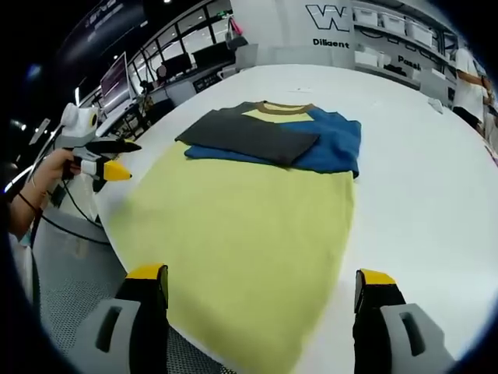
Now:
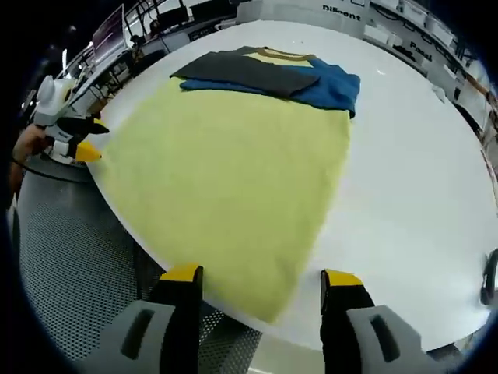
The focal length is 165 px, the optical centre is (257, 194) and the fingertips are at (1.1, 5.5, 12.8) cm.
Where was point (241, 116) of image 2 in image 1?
[245, 192]
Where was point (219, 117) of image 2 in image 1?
[224, 193]
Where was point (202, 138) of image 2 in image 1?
[209, 217]
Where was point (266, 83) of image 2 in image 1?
[267, 151]
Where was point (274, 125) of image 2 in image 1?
[277, 201]
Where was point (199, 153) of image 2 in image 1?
[207, 234]
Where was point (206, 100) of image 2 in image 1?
[210, 170]
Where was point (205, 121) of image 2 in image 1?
[211, 197]
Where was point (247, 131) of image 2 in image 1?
[250, 209]
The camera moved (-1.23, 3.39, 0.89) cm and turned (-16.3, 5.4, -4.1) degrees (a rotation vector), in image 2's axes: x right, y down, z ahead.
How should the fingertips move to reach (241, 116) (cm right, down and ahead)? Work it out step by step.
In image 1: (245, 192)
Lens distortion: too large to triangulate
Depth ≈ 18.1 cm
Right of the camera ≈ -2.0 cm
Down from the camera ≈ -9.4 cm
From the fingertips = (right, down, depth) - fingertips = (-2.0, -9.4, 18.1) - (1.1, 5.5, 12.8) = (-3.1, -14.9, 5.3) cm
If I closed now, would that point be between the fingertips? no
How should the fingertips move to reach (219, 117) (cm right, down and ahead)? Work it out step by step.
In image 1: (224, 193)
Lens distortion: too large to triangulate
Depth ≈ 18.4 cm
Right of the camera ≈ -4.7 cm
Down from the camera ≈ -9.6 cm
From the fingertips = (right, down, depth) - fingertips = (-4.7, -9.6, 18.4) - (1.1, 5.5, 12.8) = (-5.8, -15.1, 5.6) cm
If I closed now, would that point be between the fingertips? no
